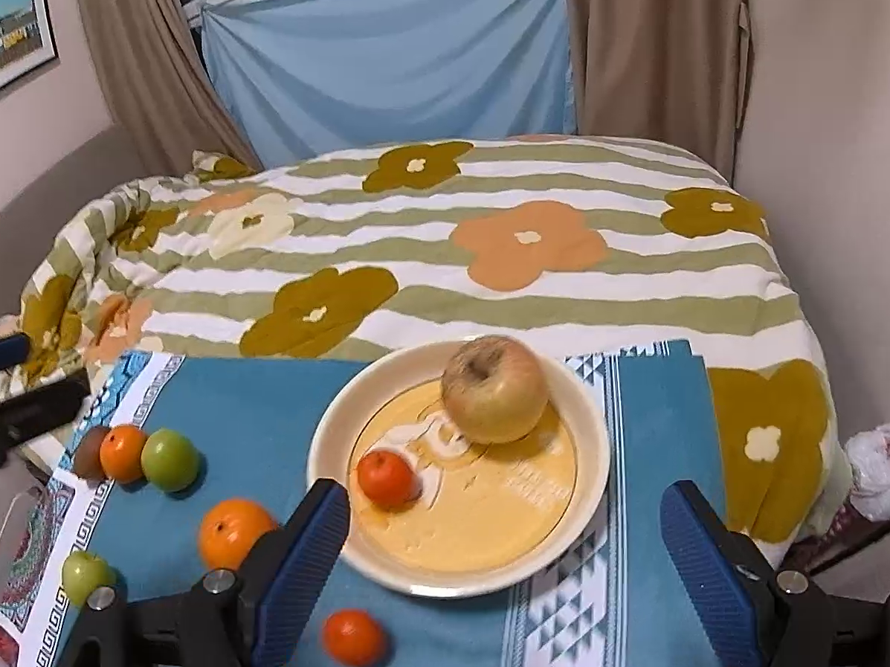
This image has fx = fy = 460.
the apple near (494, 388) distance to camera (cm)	28.0
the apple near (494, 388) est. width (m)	0.067
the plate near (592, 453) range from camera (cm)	28.4
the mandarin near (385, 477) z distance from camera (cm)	27.6
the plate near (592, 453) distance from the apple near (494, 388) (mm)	76
